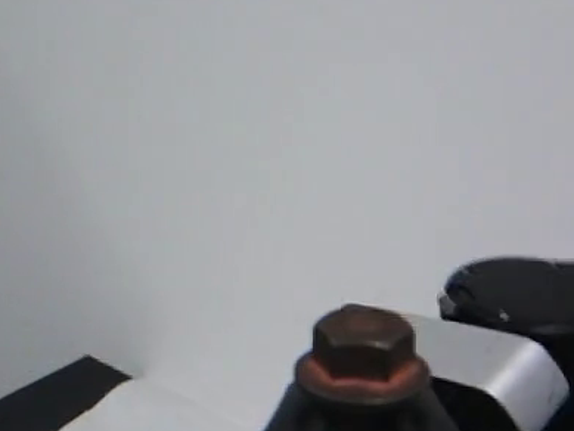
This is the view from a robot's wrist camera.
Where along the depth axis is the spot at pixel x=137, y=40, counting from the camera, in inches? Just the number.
28.8

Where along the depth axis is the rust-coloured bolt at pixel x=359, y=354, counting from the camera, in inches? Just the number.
3.9

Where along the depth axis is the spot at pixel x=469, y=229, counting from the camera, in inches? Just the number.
24.7

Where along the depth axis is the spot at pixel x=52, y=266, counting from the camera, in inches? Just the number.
34.1

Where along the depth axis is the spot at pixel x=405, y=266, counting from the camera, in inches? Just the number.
26.1

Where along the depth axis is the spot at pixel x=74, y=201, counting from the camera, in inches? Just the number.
32.5

